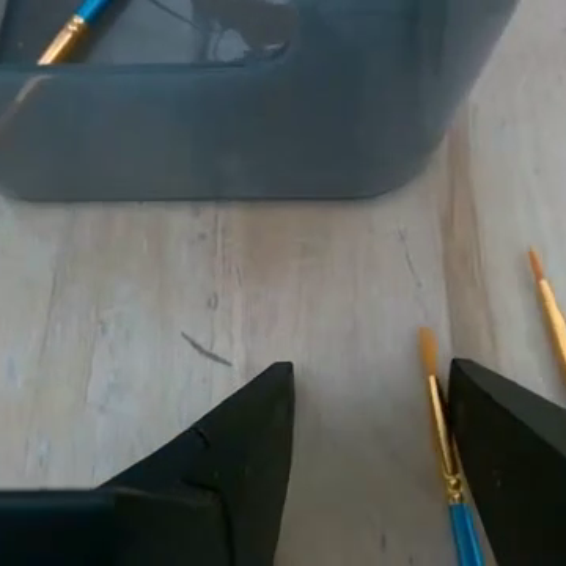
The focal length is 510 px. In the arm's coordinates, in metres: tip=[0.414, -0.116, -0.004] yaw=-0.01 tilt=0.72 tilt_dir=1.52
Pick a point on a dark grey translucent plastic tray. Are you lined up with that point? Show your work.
Dark grey translucent plastic tray: pixel (208, 143)
Going straight down, the gripper lands at: (367, 376)
Error right in the picture ≈ -0.031 m
Error up in the picture ≈ 0.038 m
Picture right, in the arm's axes = (cos(yaw), sin(yaw)) = (cos(-0.01), sin(-0.01)) = (1.000, -0.010)
Picture up, in the arm's axes = (-sin(yaw), cos(yaw)) = (0.010, 1.000)
Move = error right * picture right + error up * picture up = -0.031 * (1.000, -0.010) + 0.038 * (0.010, 1.000) = (-0.031, 0.038) m
Target = tip + move = (0.414, -0.116) + (-0.031, 0.038) = (0.383, -0.078) m
Length of the move = sqrt((-0.031)^2 + 0.038^2) = 0.049 m
Lined up (within 0.02 m)? 0.049 >= 0.02, so no
